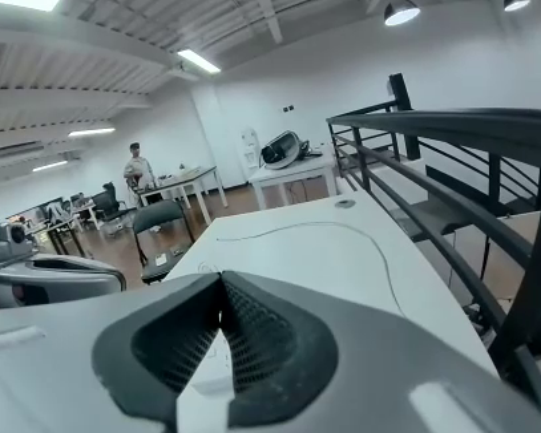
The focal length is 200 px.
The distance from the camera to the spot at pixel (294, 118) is 3493 mm.
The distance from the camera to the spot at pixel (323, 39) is 2727 mm.
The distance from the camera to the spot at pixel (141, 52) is 1710 mm.
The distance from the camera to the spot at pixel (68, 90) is 1793 mm.
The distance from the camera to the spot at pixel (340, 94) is 3161 mm.
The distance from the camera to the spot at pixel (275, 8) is 2088 mm.
